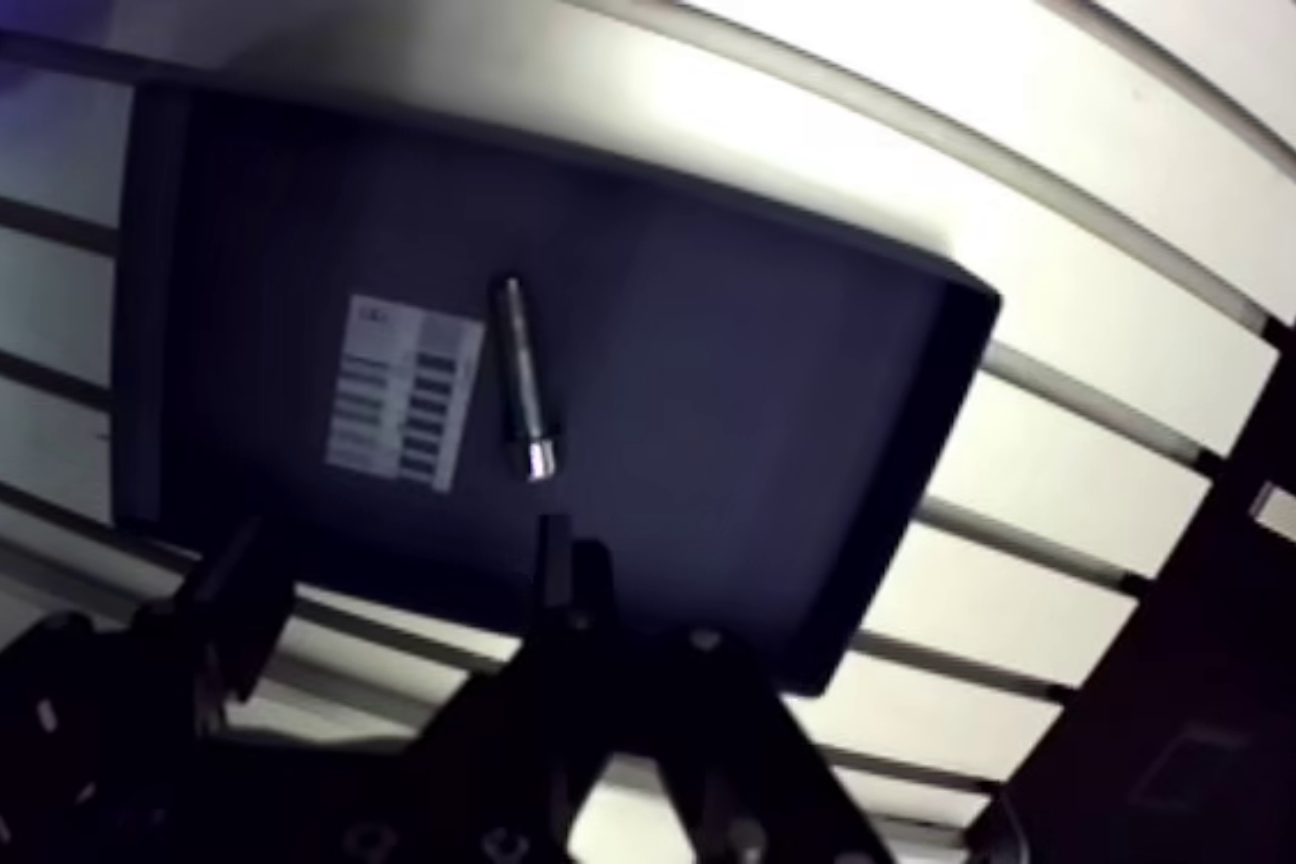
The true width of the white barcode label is 0.035 metres.
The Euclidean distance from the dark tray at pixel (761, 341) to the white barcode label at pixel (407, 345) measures 0.091 metres.
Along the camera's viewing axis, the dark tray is 0.221 metres out.
